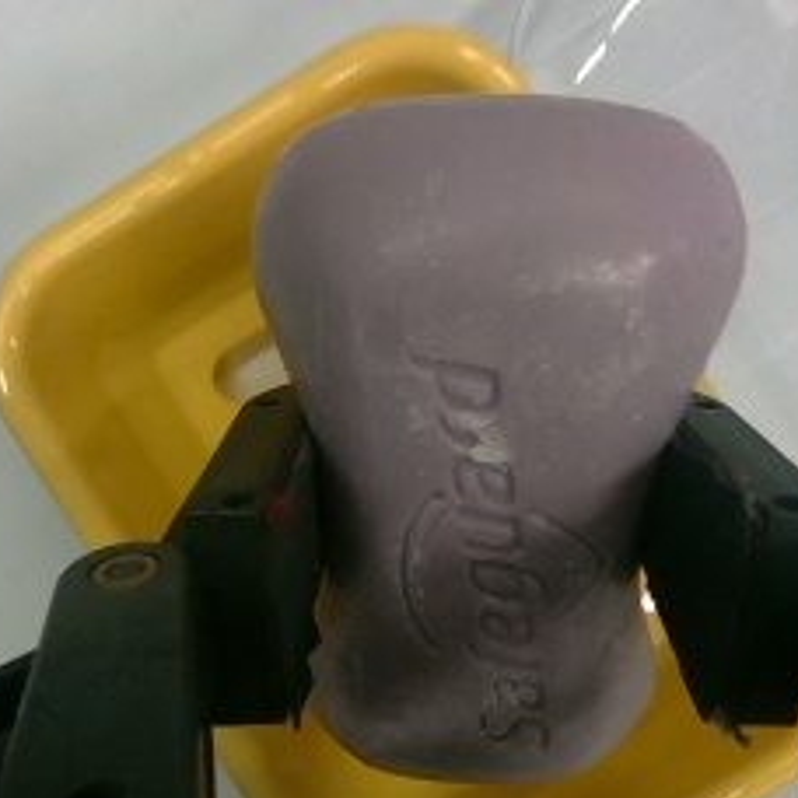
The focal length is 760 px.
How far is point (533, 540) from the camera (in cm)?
8.0
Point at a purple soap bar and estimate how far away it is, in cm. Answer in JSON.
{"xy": [498, 236], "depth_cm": 7.3}
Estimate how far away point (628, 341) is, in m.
0.07
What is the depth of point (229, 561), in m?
0.07
